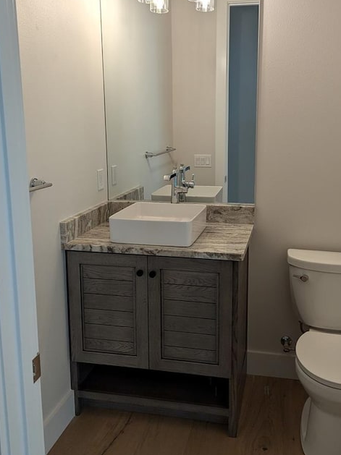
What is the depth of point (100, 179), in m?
2.354
